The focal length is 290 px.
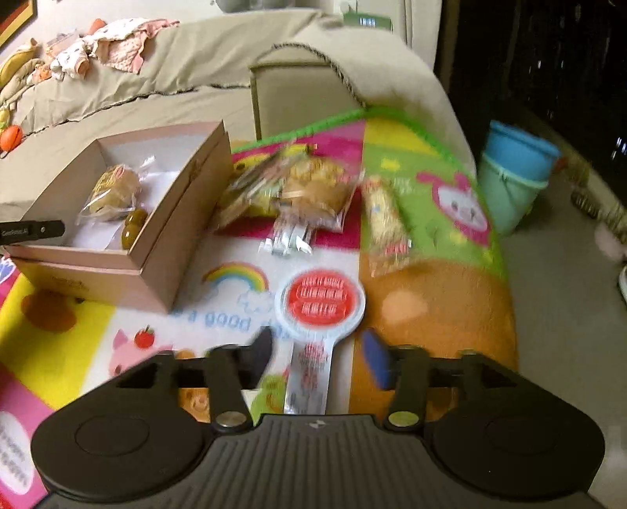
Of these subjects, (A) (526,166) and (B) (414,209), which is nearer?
(B) (414,209)

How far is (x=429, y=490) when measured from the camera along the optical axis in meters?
0.036

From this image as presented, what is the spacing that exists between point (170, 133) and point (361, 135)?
9.66 inches

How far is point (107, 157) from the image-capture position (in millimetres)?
294

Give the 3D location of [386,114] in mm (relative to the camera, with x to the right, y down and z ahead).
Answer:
(90, -199, 342)

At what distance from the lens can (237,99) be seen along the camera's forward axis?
2.346 ft

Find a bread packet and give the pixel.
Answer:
[314, 196]

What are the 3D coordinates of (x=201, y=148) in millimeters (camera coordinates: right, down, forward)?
(-107, -106, 237)

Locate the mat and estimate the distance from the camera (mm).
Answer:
(431,313), 207 mm

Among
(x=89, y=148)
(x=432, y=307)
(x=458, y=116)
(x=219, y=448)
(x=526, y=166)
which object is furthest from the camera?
(x=526, y=166)

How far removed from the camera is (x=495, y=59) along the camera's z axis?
510mm

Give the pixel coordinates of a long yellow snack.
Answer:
(386, 223)

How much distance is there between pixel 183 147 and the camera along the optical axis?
11.53 inches

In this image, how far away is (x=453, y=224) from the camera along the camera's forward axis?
278 millimetres

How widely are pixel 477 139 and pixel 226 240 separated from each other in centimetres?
94.1

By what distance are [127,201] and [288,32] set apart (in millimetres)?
810

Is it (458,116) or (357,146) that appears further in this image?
(458,116)

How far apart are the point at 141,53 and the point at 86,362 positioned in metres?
1.153

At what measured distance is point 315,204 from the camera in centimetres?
23.4

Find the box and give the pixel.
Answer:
(157,251)

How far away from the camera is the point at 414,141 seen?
0.362 m
